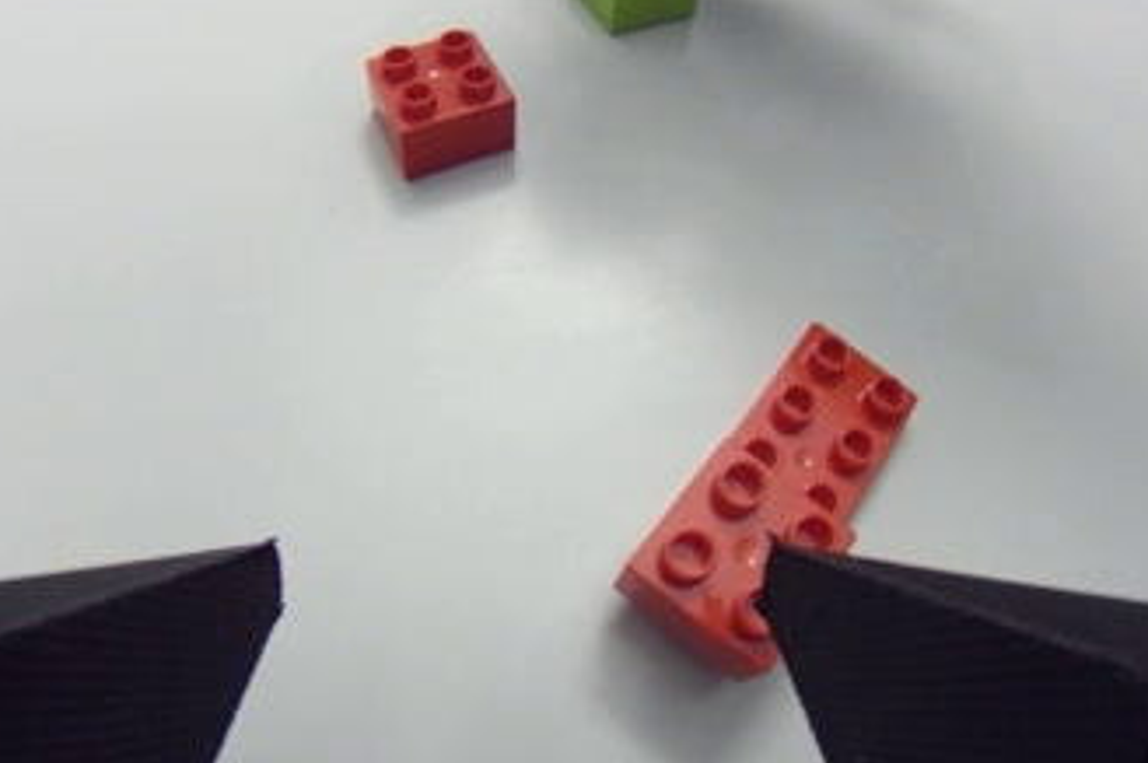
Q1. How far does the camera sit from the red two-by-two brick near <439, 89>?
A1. Approx. 19.4 cm.

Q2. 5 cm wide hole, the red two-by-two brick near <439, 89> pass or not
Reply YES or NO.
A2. YES.

